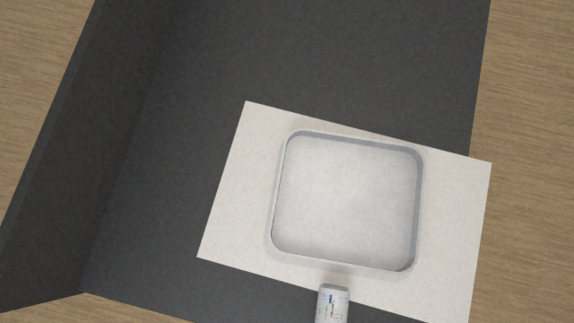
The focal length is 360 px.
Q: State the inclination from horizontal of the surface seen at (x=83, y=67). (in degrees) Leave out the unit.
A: 89
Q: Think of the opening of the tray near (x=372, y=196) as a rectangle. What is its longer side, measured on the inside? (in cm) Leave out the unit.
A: 32
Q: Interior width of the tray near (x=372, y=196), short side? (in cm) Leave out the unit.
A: 28
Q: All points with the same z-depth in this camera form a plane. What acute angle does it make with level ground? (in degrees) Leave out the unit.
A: 13
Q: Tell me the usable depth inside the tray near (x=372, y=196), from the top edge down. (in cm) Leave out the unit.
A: 4
